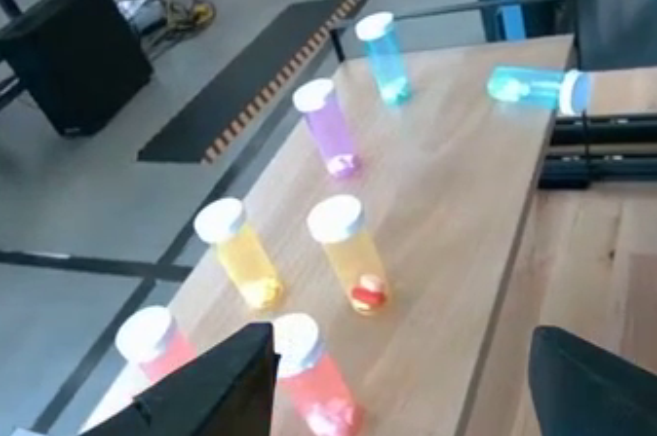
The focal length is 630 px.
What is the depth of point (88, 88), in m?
3.183
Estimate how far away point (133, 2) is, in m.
4.055
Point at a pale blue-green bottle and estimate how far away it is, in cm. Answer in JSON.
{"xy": [533, 86], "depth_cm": 42.3}
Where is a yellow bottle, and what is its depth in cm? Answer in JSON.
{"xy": [221, 222], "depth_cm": 32.1}
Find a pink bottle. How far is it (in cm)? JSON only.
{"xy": [310, 380], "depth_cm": 24.6}
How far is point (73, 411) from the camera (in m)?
1.807
